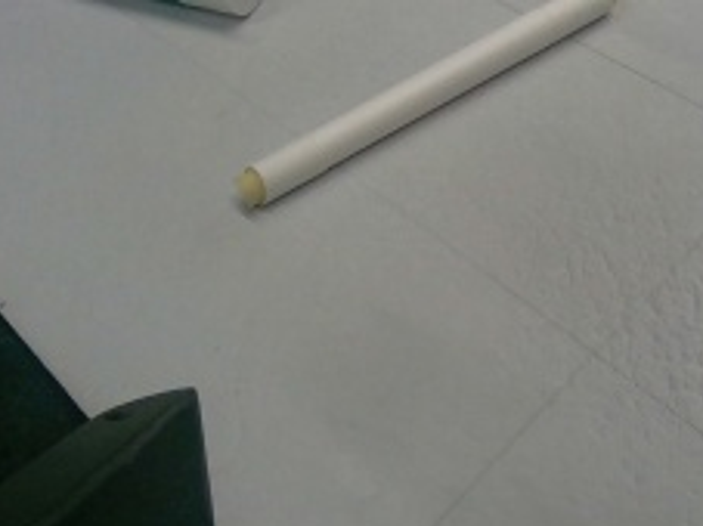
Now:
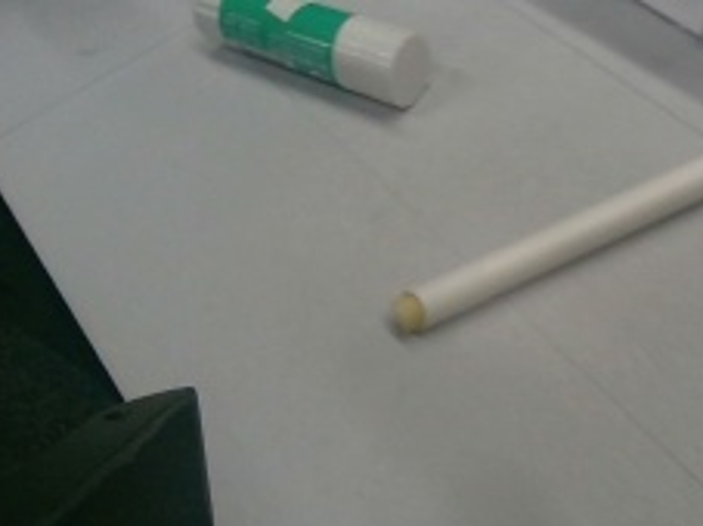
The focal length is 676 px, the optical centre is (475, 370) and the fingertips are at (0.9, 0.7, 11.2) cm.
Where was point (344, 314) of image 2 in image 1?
[192, 200]
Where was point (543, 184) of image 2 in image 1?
[373, 67]
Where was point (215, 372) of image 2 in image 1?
[72, 264]
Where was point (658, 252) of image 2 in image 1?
[477, 112]
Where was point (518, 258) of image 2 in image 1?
[347, 127]
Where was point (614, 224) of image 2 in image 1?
[433, 89]
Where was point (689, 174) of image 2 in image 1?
[497, 39]
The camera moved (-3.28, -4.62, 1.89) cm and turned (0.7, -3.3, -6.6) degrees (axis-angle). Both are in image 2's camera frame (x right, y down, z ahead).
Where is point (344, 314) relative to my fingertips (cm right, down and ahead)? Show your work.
In image 1: (192, 200)
Lens distortion: small
With the camera's turn undone = (192, 200) rotated by (-0.7, 3.3, 6.6) degrees = (258, 184)
Parallax in y = 184 - 314 = -130 px
Pixels from centre = 184 - 370 = -186 px
Depth = (focal length * move down - pixels from centre * move ahead) / parallax = (676 * (-4.62) - (-186) * 1.89) / (-130) = (-3123.12 - (-351.54)) / (-130) = -2771.58 / (-130) = 21.3 cm
Right of the camera = (x - centre x) * depth / focal length = (344 - 475) * 21.3 / 676 = -4.1 cm
Down from the camera = (y - centre y) * depth / focal length = (314 - 370) * 21.3 / 676 = -1.8 cm
Offset = (right, down, depth) - fingertips = (-4.1, -1.8, 21.3) - (0.9, 0.7, 11.2) = (-5.0, -2.5, 10.1) cm
If I closed now, would that point be between the fingertips? no
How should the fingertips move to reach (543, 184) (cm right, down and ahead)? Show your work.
In image 1: (373, 67)
Lens distortion: small
With the camera's turn undone = (373, 67) rotated by (-0.7, 3.3, 6.6) degrees = (447, 71)
Parallax in y = 71 - 184 = -113 px
Pixels from centre = 71 - 370 = -299 px
Depth = (focal length * move down - pixels from centre * move ahead) / parallax = (676 * (-4.62) - (-299) * 1.89) / (-113) = (-3123.12 - (-565.11)) / (-113) = -2558.01 / (-113) = 22.6 cm
Right of the camera = (x - centre x) * depth / focal length = (543 - 475) * 22.6 / 676 = 2.3 cm
Down from the camera = (y - centre y) * depth / focal length = (184 - 370) * 22.6 / 676 = -6.2 cm
Offset = (right, down, depth) - fingertips = (2.3, -6.2, 22.6) - (0.9, 0.7, 11.2) = (1.4, -6.9, 11.4) cm
If I closed now, would that point be between the fingertips? no
